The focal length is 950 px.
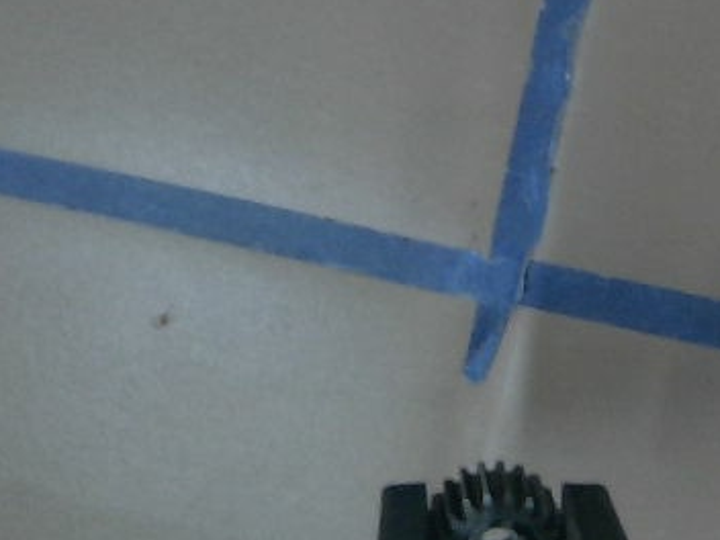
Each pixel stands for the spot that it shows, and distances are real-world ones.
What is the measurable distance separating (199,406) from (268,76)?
7.3 centimetres

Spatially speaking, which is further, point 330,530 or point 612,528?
point 330,530

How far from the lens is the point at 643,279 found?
19.3 centimetres

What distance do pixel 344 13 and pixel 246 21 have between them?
21mm

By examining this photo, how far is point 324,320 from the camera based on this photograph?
0.673 feet

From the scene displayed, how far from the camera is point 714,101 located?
185 millimetres

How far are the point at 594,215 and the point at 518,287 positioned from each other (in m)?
0.022

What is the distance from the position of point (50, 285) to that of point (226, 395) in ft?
0.149

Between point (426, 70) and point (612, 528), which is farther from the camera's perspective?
point (426, 70)

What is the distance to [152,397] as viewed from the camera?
21.4 cm

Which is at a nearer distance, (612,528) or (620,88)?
(612,528)

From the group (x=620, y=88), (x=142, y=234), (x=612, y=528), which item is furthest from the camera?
(x=142, y=234)

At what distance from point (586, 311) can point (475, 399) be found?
0.098 ft

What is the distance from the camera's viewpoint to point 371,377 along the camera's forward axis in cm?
20.5

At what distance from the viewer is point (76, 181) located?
0.685 feet

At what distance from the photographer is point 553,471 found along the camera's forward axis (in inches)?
7.97

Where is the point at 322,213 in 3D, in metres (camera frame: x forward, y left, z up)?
(0.201, 0.008, 0.012)

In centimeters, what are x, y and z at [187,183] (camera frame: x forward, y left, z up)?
(20.5, 3.7, 1.9)

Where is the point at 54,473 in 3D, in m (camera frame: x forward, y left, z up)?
(0.221, 0.068, -0.045)

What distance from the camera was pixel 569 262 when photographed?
0.195 m

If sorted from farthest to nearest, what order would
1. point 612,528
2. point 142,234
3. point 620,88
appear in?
1. point 142,234
2. point 620,88
3. point 612,528

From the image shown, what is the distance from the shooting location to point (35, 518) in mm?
223

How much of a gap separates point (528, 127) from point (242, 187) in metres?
0.062
